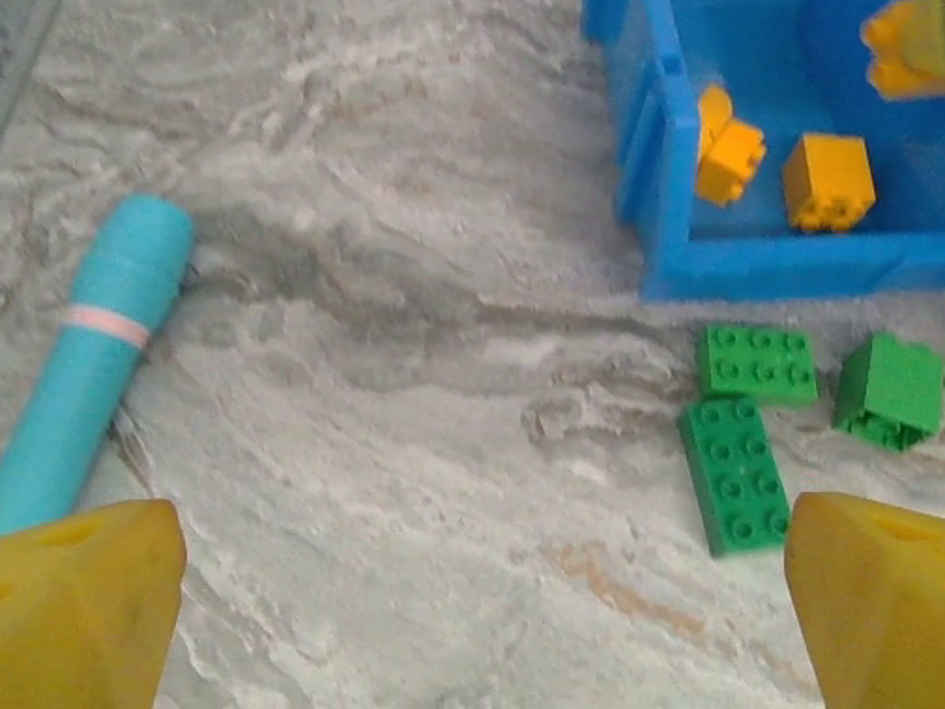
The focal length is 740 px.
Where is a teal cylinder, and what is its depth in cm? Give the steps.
Location: (79, 363)
Edges: (46, 361), (119, 398)
Size in the image = sqrt((119 - 46)^2 + (398 - 361)^2) = 82 px
True size: about 3.4 cm
Distance from the camera = focal length * true size / size in the image = 740 * 3.4 / 82 = 30.7 cm
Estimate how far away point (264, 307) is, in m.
0.367
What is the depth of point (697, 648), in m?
0.294
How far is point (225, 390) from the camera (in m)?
0.346
